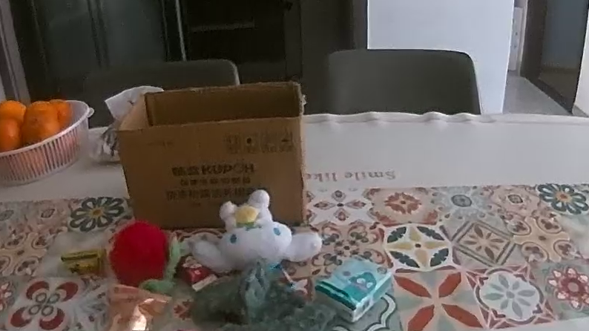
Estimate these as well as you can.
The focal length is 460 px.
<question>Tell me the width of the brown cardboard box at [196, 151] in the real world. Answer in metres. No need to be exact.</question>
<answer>Side to side, the width of the brown cardboard box at [196, 151] is about 0.23 metres.</answer>
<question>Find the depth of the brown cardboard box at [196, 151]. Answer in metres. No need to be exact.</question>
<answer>The z-distance from the camera to the brown cardboard box at [196, 151] is 0.55 metres.</answer>
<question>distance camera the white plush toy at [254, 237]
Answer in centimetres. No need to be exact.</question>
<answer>From the viewpoint of this photo, the white plush toy at [254, 237] is 52 centimetres away.</answer>
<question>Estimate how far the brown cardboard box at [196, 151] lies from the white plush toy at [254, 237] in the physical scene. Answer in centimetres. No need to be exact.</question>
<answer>The segment joining the white plush toy at [254, 237] and the brown cardboard box at [196, 151] has a length of 13 centimetres.</answer>
